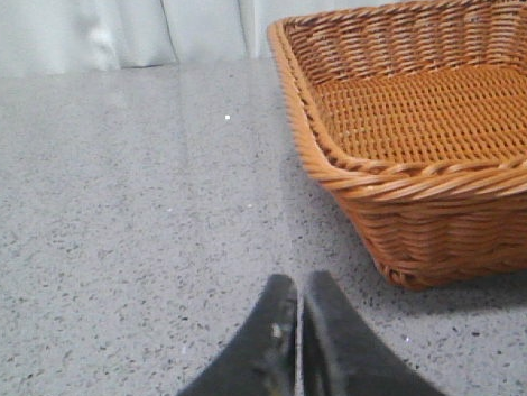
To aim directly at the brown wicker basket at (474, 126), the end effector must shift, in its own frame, down.
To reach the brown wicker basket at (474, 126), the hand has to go right.
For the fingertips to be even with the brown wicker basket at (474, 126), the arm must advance 264 mm.
